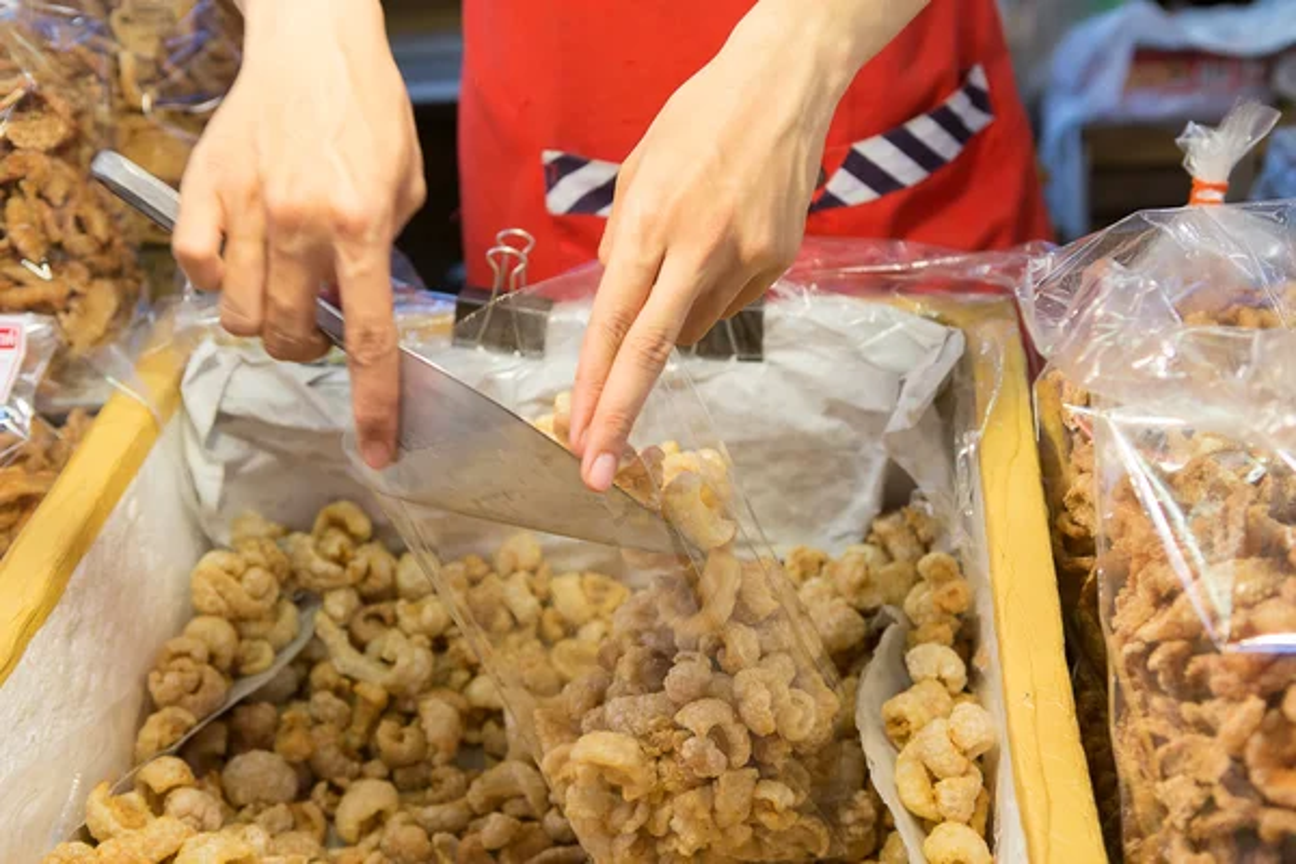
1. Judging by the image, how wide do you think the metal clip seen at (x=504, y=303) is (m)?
0.040 m
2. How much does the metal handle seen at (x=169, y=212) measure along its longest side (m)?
0.107 m
